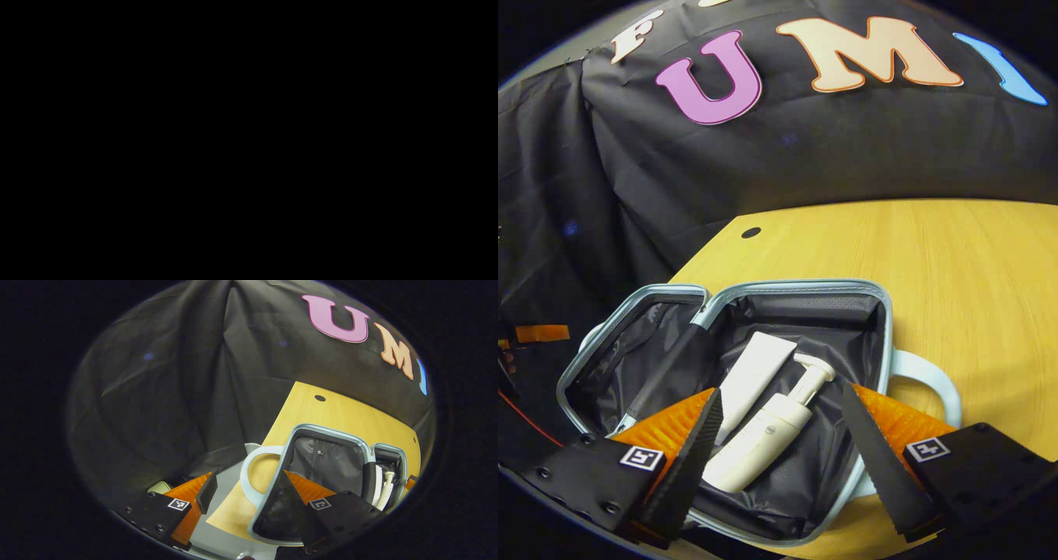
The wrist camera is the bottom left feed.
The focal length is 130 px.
**Is point <312, 346> less than 200 millimetres out from the lens? Write 1 for yes and 0 for no.**
0

**From where the camera stands, is the suitcase at <331, 431> or point <179, 469> closer?**
The suitcase at <331, 431>

**Which would the camera see as farther away: point <299, 421> or point <324, 366>?**
Point <324, 366>

